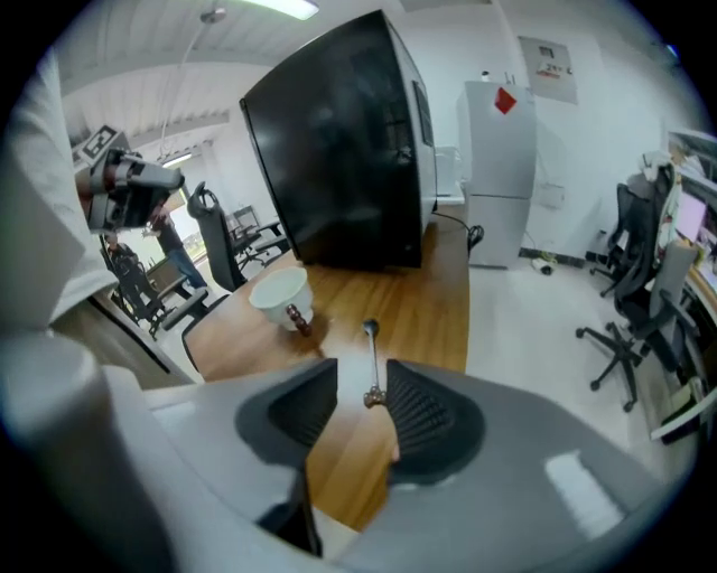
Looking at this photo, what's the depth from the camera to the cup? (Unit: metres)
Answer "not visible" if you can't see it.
0.306
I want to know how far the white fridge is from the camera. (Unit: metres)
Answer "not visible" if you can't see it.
0.867
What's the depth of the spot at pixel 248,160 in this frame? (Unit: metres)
2.397
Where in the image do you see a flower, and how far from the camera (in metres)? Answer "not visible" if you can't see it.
not visible
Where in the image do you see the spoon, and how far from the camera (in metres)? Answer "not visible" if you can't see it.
371,356, 0.223 m
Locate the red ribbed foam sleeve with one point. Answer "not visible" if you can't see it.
not visible
